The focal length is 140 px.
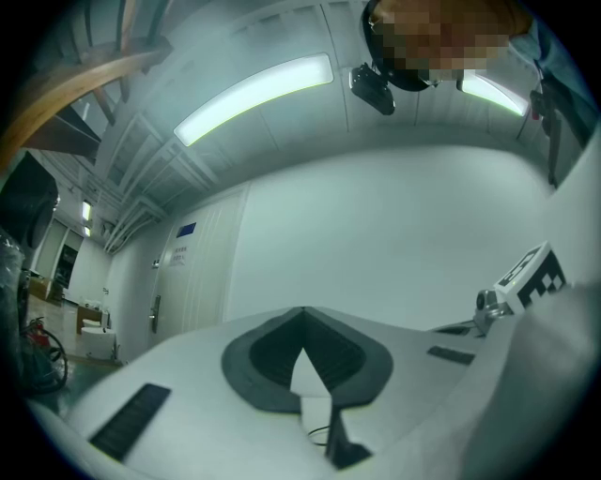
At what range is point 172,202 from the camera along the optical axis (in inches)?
56.09

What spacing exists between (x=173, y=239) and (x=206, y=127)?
1010 millimetres

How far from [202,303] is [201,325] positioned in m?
0.129

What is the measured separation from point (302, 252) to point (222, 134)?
1.260 m

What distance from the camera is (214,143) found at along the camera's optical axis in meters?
1.052

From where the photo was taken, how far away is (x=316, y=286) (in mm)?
558

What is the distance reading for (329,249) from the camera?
2.012 ft

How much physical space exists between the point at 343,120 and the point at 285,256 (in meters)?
1.210

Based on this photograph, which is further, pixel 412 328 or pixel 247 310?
pixel 247 310

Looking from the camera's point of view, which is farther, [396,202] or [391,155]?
[391,155]

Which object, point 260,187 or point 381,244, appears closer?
point 381,244

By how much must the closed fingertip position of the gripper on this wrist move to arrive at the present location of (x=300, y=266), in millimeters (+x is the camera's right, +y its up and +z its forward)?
(-5, -76, 506)

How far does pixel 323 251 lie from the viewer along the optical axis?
2.023 ft

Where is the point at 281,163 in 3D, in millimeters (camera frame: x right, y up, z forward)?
(-150, 585, 1035)

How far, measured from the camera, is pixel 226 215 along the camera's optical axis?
0.946 meters

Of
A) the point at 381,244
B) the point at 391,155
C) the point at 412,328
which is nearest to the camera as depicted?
the point at 412,328

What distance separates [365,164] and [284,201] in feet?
1.847

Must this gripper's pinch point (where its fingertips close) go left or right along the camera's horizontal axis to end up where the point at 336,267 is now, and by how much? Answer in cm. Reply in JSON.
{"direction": "right", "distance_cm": 14.3}

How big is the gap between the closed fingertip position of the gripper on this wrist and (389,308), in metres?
0.502

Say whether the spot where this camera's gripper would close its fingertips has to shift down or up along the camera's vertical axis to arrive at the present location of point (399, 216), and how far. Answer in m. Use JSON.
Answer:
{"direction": "up", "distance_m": 0.154}

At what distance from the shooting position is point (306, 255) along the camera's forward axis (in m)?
0.632

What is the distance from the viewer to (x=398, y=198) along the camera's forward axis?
618mm

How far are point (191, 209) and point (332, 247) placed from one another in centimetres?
138.5

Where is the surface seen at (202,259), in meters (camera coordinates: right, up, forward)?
(-0.650, -0.145, 0.826)

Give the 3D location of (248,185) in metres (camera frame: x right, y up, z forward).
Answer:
(-0.404, 0.410, 1.029)

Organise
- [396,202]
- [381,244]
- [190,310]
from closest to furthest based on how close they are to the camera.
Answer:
[381,244]
[396,202]
[190,310]

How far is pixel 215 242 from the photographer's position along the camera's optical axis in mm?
858
